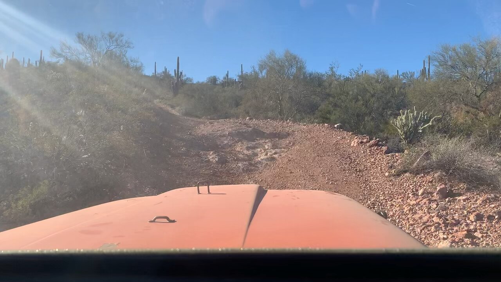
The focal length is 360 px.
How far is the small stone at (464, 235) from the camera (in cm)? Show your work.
Edge pixels: (453, 234), (475, 236)
True span ≈ 32.2 cm
Span in pixels = √((475 − 453)² + (236 − 234)²) = 22 px
Depth = focal length × true span ÷ span in pixels = 360 × 32.2 ÷ 22 = 526.9 cm
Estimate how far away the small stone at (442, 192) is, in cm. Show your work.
Edge pixels: (441, 183), (441, 200)
True span ≈ 32.9 cm
Span in pixels = 200 − 183 = 17 px
Depth = focal length × true span ÷ span in pixels = 360 × 32.9 ÷ 17 = 696.7 cm
